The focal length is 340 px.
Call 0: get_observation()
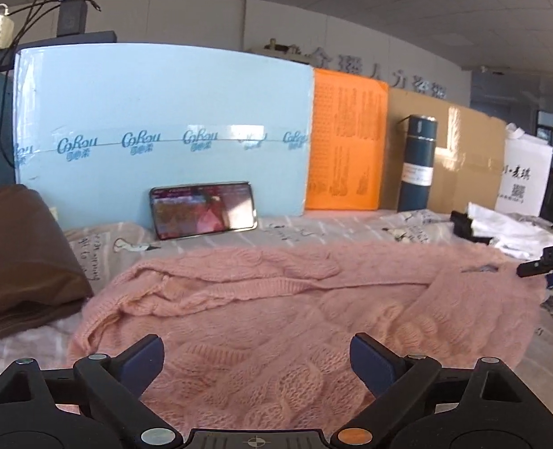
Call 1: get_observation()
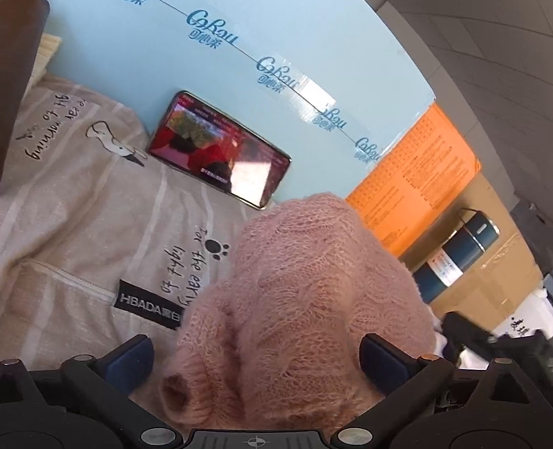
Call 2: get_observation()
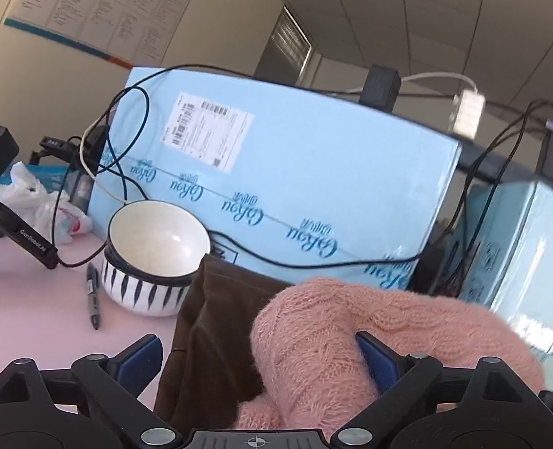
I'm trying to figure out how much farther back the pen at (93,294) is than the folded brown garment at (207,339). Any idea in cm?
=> 14.2 centimetres farther.
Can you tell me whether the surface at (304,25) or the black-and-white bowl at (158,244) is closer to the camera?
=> The black-and-white bowl at (158,244), it seems.
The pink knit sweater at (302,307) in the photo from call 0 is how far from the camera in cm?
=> The depth is 27.1 centimetres.
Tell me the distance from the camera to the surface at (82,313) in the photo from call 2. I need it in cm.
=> 27.9 centimetres.
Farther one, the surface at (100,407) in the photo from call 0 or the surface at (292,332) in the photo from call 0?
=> The surface at (292,332) in the photo from call 0, it's more distant.
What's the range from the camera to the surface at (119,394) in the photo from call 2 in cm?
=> 6.9 centimetres from the camera.
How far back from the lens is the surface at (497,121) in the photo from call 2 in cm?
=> Somewhere near 329.3 centimetres.
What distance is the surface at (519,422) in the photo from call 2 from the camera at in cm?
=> 5.1 centimetres or so.
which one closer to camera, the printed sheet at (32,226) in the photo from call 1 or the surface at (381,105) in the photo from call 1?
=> The printed sheet at (32,226) in the photo from call 1, I think.
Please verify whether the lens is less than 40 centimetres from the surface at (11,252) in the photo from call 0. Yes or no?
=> yes
